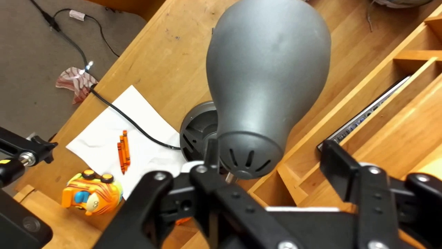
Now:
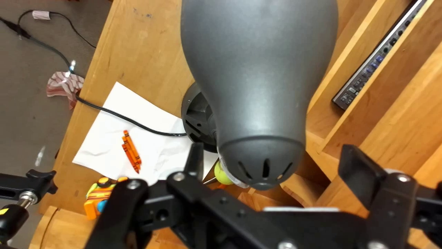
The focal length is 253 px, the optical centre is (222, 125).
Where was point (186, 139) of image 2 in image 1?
[178, 153]
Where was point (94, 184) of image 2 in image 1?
[79, 173]
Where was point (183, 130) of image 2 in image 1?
[177, 144]
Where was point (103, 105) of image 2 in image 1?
[112, 103]
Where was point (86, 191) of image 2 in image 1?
[68, 178]
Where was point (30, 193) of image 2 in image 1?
[31, 155]
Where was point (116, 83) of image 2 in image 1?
[131, 86]
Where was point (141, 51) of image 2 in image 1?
[161, 65]
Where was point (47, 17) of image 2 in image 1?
[81, 18]
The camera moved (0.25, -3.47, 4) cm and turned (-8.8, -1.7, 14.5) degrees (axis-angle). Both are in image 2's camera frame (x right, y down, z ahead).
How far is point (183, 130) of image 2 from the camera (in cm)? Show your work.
In image 1: (177, 144)
Lens distortion: small
Corrected for the turn = (177, 144) rotated by (8.8, 1.7, -14.5) degrees = (186, 115)
Parallax in y = 115 − 130 = -15 px
Pixels from centre = 115 − 125 = -10 px
Depth = (focal length × move down − pixels from centre × move ahead) / parallax = (253 × (-3.47) − (-10) × 4) / (-15) = (-877.91 − (-40)) / (-15) = -837.91 / (-15) = 55.9 cm
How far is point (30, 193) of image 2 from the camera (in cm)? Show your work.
In image 1: (31, 155)
Lens distortion: small
Corrected for the turn = (31, 155) rotated by (8.8, 1.7, -14.5) degrees = (54, 160)
Parallax in y = 160 − 193 = -33 px
Pixels from centre = 160 − 125 = 35 px
Depth = (focal length × move down − pixels from centre × move ahead) / parallax = (253 × (-3.47) − 35 × 4) / (-33) = (-877.91 − 140) / (-33) = -1017.91 / (-33) = 30.8 cm
